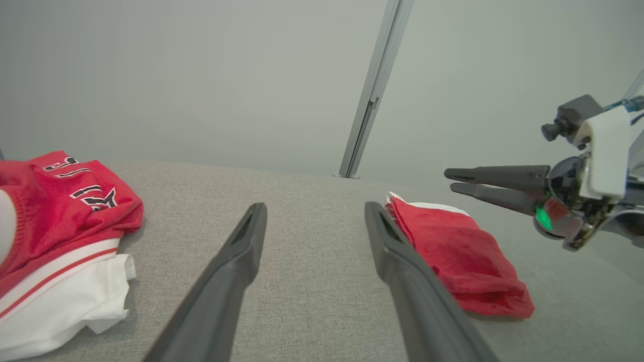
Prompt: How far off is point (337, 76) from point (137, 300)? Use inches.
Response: 25.3 inches

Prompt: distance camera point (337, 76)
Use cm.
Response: 68.1 centimetres

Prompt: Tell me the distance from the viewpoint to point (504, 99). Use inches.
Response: 31.8 inches

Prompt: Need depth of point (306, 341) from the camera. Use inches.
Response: 8.1 inches

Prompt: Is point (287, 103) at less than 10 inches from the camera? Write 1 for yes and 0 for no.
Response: 0

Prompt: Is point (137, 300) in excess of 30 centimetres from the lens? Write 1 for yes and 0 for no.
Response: 0

